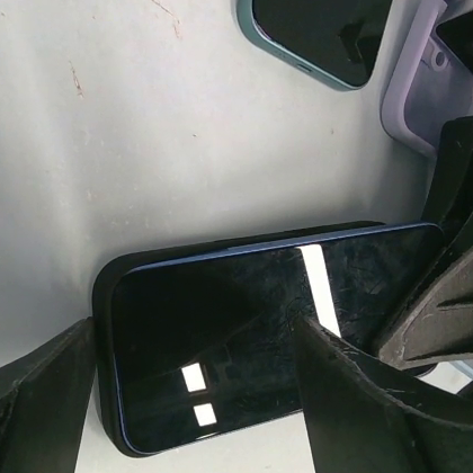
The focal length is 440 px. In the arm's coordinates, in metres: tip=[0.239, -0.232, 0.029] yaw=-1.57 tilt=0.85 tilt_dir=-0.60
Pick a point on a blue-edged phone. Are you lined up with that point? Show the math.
Blue-edged phone: pixel (326, 34)
Spot straight below the gripper: (185, 316)
Offset right in the picture ≈ 0.071 m
Offset up in the picture ≈ 0.103 m
Picture right, in the arm's axes = (cos(yaw), sin(yaw)) = (cos(-1.57), sin(-1.57)) = (0.001, -1.000)
Picture up, in the arm's axes = (-sin(yaw), cos(yaw)) = (1.000, 0.001)
Move = offset right · picture right + offset up · picture up = 0.071 · (0.001, -1.000) + 0.103 · (1.000, 0.001) = (0.103, -0.071) m
New position = tip + move = (0.239, -0.232) + (0.103, -0.071) = (0.342, -0.303) m
Length of the move = √(0.103² + (-0.071)²) = 0.125 m
Lined up (within 0.02 m)? 0.125 ≥ 0.02, so no
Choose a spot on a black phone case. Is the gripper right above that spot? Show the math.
Black phone case: pixel (118, 267)
Spot straight below the gripper: (185, 316)
Offset right in the picture ≈ -0.020 m
Offset up in the picture ≈ 0.018 m
Picture right, in the arm's axes = (cos(yaw), sin(yaw)) = (cos(-1.57), sin(-1.57)) = (0.001, -1.000)
Picture up, in the arm's axes = (-sin(yaw), cos(yaw)) = (1.000, 0.001)
Move = offset right · picture right + offset up · picture up = -0.020 · (0.001, -1.000) + 0.018 · (1.000, 0.001) = (0.018, 0.020) m
New position = tip + move = (0.239, -0.232) + (0.018, 0.020) = (0.257, -0.212) m
Length of the move = √(0.018² + 0.020²) = 0.027 m
Lined up (within 0.02 m)? 0.027 ≥ 0.02, so no
